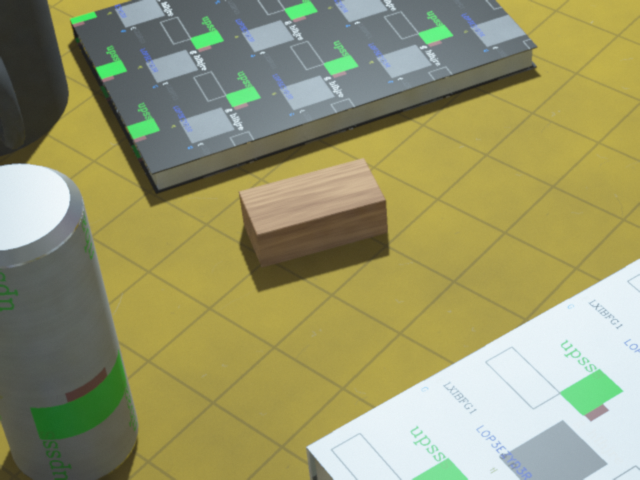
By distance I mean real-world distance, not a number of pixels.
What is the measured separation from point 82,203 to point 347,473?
143 millimetres

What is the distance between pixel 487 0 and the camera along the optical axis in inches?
32.15

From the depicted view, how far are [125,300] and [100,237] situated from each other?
0.148 feet

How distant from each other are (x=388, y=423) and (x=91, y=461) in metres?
0.119

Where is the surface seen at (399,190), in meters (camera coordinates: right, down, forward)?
(0.038, -0.024, 0.735)

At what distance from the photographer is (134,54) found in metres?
0.806

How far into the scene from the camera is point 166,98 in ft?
2.551

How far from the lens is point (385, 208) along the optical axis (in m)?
0.704

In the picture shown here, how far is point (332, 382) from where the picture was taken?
25.68 inches

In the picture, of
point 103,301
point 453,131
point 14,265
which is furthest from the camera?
point 453,131

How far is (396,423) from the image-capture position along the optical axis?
0.599m

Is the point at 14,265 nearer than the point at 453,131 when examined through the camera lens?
Yes

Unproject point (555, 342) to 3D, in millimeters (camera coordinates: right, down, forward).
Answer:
(95, 42, 623)

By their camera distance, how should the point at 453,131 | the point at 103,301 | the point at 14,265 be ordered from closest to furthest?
the point at 14,265, the point at 103,301, the point at 453,131

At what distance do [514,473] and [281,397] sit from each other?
4.56 inches

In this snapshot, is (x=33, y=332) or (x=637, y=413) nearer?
(x=33, y=332)

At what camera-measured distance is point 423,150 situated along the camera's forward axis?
0.755 m

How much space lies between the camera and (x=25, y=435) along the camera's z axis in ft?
1.963

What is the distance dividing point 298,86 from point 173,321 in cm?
15.6

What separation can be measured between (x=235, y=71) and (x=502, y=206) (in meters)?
0.162

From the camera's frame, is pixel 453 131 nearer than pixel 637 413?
No

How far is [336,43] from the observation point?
80.0cm

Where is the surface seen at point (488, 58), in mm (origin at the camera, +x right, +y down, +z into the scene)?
(86, -92, 781)
